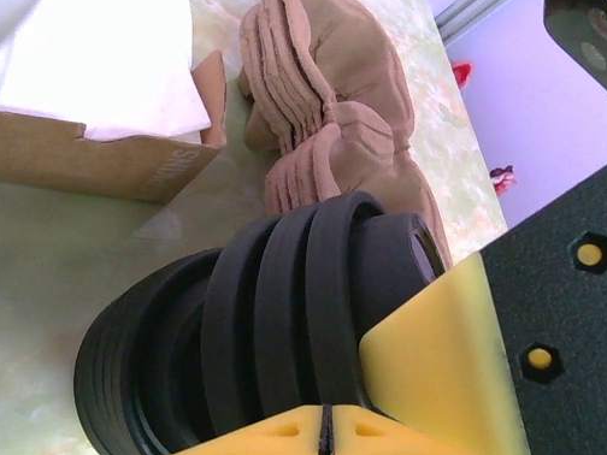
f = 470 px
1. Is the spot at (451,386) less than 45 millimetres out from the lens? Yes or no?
No.
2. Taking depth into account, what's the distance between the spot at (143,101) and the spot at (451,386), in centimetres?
Around 19.5 centimetres.
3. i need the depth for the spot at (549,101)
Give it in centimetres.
Around 59.5 centimetres.
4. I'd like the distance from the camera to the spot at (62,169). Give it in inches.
Around 7.7 inches.
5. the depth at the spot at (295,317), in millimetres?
Around 106 millimetres.
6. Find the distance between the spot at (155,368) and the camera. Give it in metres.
Around 0.147 metres.
